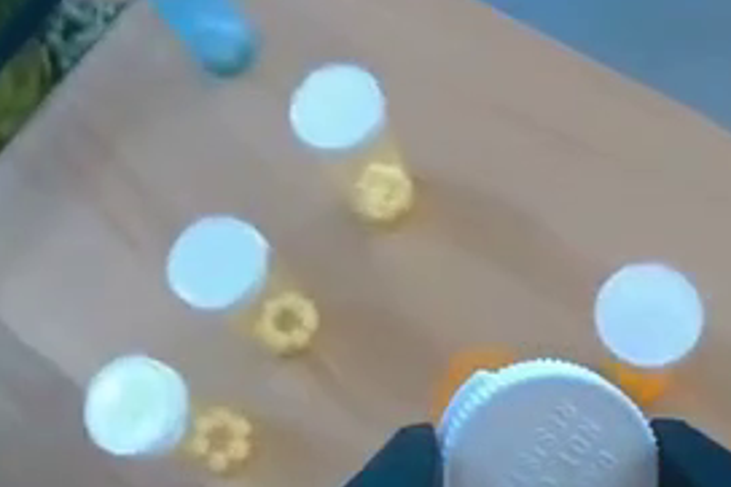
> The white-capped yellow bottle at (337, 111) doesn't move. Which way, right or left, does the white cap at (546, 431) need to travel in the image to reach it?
left
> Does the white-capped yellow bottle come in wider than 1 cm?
yes
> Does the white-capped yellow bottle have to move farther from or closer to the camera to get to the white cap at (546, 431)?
closer
